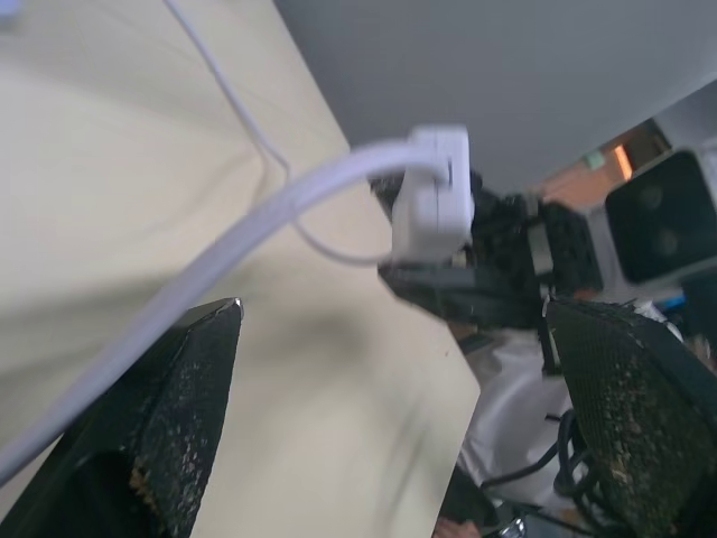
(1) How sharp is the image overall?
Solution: Rather soft and blurry
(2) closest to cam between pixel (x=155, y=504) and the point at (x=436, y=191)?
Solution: Pixel (x=155, y=504)
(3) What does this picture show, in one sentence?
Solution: A view between two dark gripper fingers shows a pale tabletop with a white cable running to a white block-shaped connector, which a second black gripper appears to be holding near the table's edge.
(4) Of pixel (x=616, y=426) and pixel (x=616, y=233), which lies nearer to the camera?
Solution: Pixel (x=616, y=426)
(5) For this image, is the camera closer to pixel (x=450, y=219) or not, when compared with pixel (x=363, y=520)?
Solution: Yes
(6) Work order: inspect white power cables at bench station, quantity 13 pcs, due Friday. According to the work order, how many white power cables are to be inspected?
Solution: The work order calls for 13 pcs to be inspected.
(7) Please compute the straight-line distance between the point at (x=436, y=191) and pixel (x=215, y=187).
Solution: 21.2 cm
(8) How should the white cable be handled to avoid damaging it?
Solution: Gently, without yanking or sharply bending it
